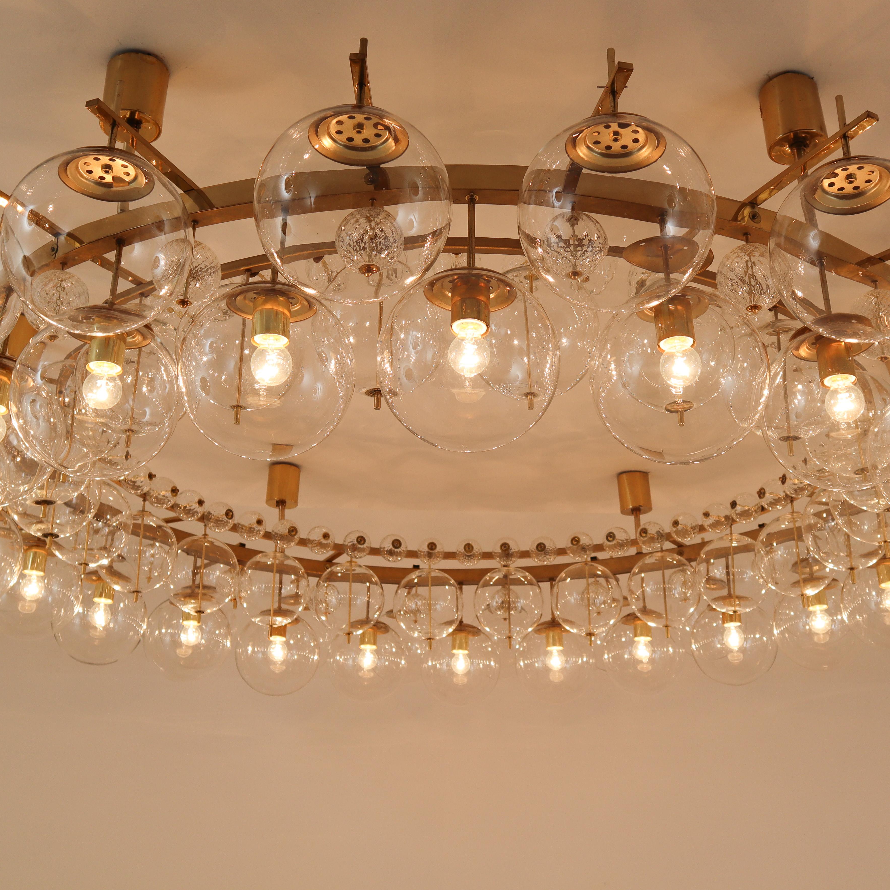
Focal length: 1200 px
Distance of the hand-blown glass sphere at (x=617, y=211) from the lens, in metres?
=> 1.3
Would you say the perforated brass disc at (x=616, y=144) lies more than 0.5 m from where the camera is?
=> Yes
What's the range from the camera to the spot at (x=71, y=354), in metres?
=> 1.8
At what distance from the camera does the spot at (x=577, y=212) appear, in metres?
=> 1.4
